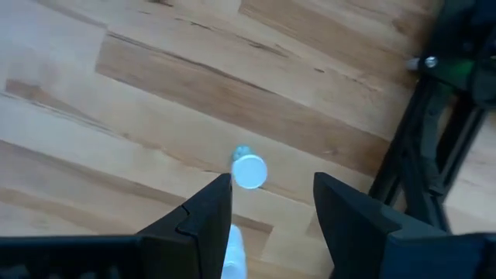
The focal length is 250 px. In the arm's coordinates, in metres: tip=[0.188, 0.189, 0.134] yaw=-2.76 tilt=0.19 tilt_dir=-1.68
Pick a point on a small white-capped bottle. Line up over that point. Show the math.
Small white-capped bottle: at (248, 170)
Going straight down, the gripper lands at: (250, 129)
Error right in the image ~ -0.007 m
Error up in the image ~ -0.022 m
Image right, in the arm's axes = (cos(yaw), sin(yaw)) = (cos(-2.76), sin(-2.76)) = (-0.928, -0.372)
Image up, in the arm's axes = (-sin(yaw), cos(yaw)) = (0.372, -0.928)
Move = error right * image right + error up * image up = -0.007 * (-0.928, -0.372) + (-0.022) * (0.372, -0.928) = (-0.002, 0.023) m
New position = tip + move = (0.188, 0.189) + (-0.002, 0.023) = (0.186, 0.212) m
Length of the move = sqrt((-0.002)**2 + 0.023**2) = 0.023 m
Already lined up (within 0.02 m)? 0.023 >= 0.02, so no
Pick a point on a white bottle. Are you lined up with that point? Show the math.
White bottle: at (232, 254)
Going straight down, the gripper lands at: (250, 129)
Error right in the image ~ -0.020 m
Error up in the image ~ -0.099 m
Image right, in the arm's axes = (cos(yaw), sin(yaw)) = (cos(-2.76), sin(-2.76)) = (-0.928, -0.372)
Image up, in the arm's axes = (-sin(yaw), cos(yaw)) = (0.372, -0.928)
Move = error right * image right + error up * image up = -0.020 * (-0.928, -0.372) + (-0.099) * (0.372, -0.928) = (-0.018, 0.099) m
New position = tip + move = (0.188, 0.189) + (-0.018, 0.099) = (0.170, 0.288) m
Length of the move = sqrt((-0.018)**2 + 0.099**2) = 0.101 m
Lined up (within 0.02 m)? 0.101 >= 0.02, so no
